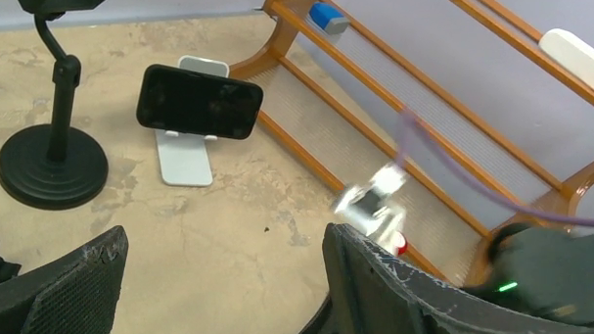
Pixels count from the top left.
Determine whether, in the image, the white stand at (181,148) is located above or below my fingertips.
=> above
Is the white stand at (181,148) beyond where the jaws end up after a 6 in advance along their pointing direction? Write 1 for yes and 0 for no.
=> 1
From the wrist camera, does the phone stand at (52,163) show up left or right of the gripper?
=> left
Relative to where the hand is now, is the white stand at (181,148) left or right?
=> left
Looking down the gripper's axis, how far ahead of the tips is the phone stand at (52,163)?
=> 0.221 m
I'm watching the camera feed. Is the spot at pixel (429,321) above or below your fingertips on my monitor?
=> below
